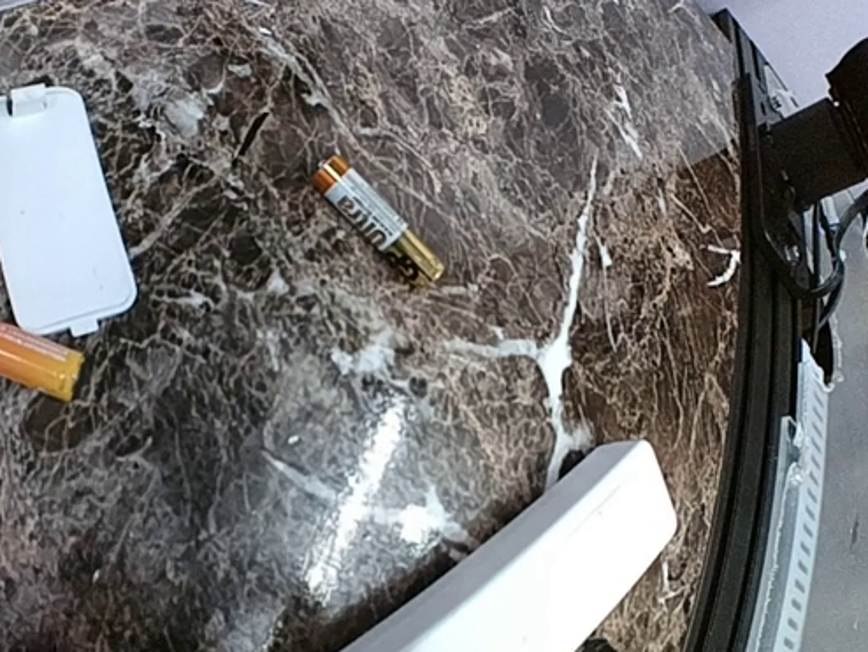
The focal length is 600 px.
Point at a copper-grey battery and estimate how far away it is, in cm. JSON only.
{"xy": [336, 181], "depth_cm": 15.0}
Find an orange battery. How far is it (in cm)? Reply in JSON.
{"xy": [36, 362], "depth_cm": 10.6}
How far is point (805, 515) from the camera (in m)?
0.263
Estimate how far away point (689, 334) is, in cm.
23.5
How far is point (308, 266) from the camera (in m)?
0.151
